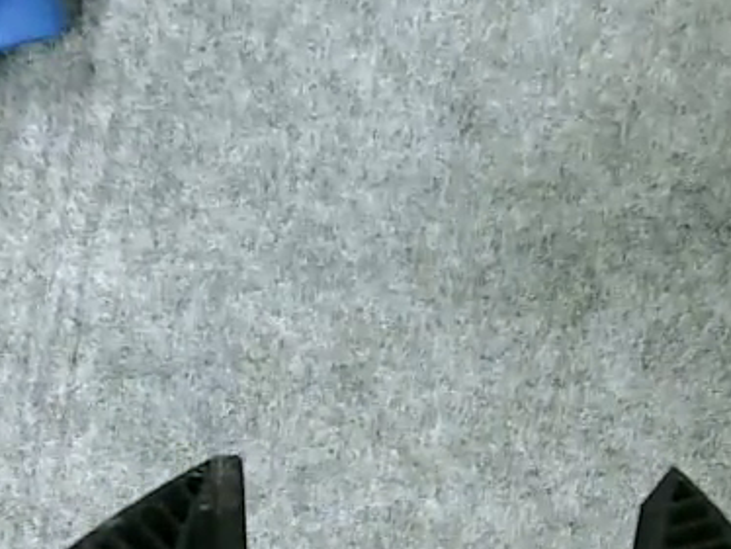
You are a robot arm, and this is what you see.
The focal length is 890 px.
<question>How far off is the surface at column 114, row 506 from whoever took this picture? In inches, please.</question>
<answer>9.4 inches.</answer>
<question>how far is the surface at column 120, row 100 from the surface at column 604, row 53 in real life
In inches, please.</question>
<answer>4.9 inches.</answer>
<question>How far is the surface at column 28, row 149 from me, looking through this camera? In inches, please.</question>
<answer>8.9 inches.</answer>
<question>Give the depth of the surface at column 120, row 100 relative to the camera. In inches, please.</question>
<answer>9.0 inches.</answer>
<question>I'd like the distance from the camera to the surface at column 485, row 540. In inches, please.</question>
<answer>9.6 inches.</answer>
